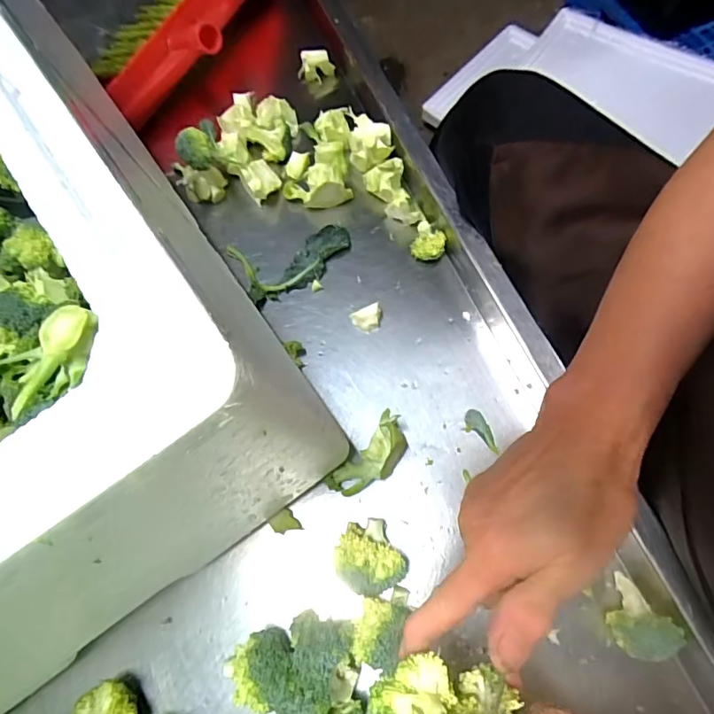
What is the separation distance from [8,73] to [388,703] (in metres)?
0.32

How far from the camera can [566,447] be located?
24.9 centimetres

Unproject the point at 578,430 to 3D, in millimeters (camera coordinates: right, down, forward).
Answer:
(111, 37, 252)

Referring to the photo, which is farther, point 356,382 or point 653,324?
point 356,382

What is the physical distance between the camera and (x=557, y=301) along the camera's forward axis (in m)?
0.43

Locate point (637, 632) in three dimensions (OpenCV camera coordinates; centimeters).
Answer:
(18.7, 18.4, 33.5)

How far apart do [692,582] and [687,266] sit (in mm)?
212

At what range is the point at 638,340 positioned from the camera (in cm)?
26.0

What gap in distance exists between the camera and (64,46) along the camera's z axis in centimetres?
49.3

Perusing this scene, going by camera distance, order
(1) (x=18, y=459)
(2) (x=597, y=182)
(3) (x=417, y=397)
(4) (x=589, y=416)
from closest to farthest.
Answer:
(1) (x=18, y=459) → (4) (x=589, y=416) → (2) (x=597, y=182) → (3) (x=417, y=397)

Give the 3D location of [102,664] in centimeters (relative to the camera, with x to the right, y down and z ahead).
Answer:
(-19.7, 23.9, 38.9)

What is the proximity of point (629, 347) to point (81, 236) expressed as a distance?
0.834 ft

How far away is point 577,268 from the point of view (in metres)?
0.40

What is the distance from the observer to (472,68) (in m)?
1.44

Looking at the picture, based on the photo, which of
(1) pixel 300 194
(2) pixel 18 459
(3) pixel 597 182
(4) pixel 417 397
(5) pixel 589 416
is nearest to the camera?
(2) pixel 18 459

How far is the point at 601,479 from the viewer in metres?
0.24

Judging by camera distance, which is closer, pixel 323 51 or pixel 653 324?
pixel 653 324

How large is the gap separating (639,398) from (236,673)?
1.032 ft

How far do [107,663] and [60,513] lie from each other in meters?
0.32

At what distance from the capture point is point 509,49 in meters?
1.44

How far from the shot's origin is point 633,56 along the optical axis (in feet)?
4.35

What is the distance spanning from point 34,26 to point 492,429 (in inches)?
21.60

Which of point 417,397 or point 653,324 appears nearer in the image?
point 653,324
